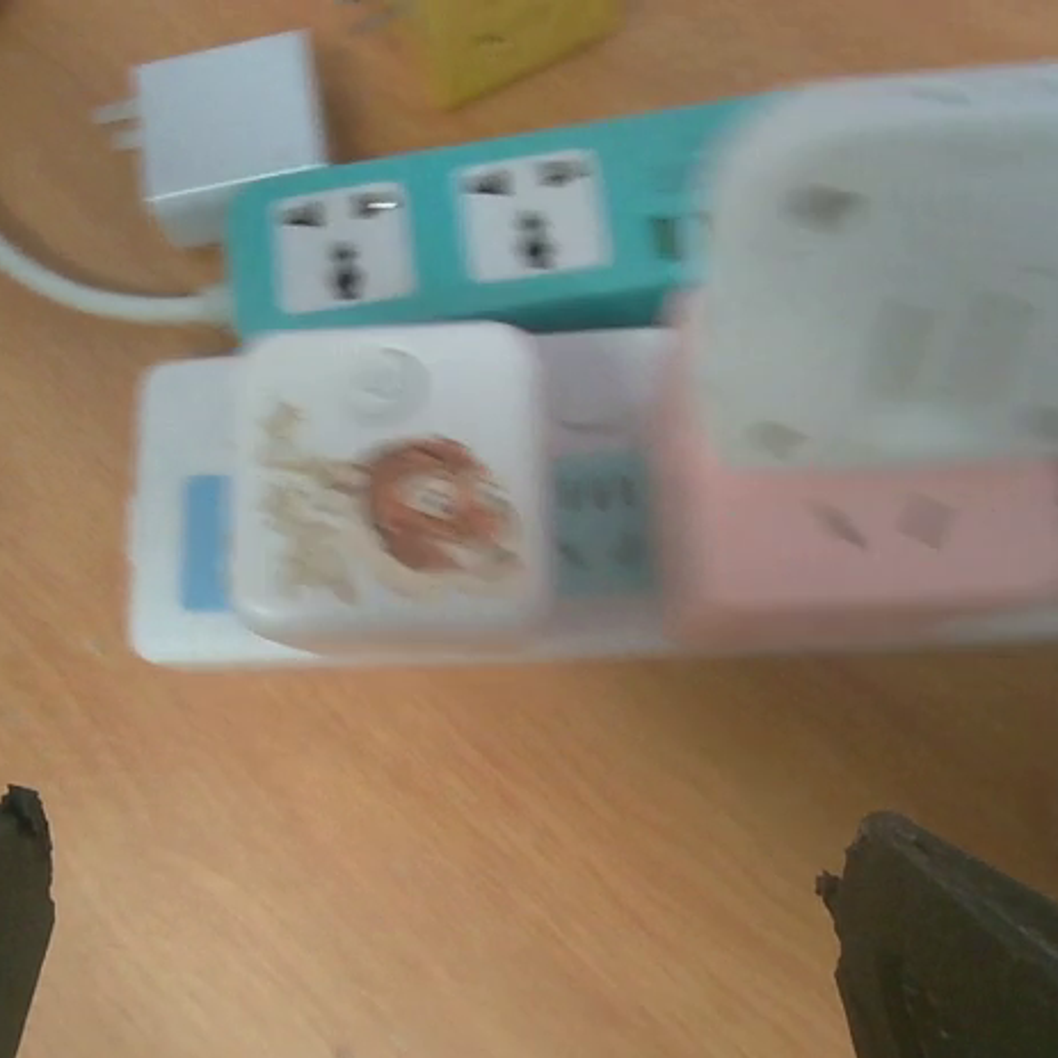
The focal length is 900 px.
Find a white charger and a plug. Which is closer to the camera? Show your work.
White charger: at (942, 245), depth ≈ 11.0 cm
Plug: at (218, 119), depth ≈ 24.6 cm
Depths: 11.0 < 24.6
Closer to the camera: white charger
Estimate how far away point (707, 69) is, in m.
0.263
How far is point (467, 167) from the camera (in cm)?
23.1
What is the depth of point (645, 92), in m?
0.264
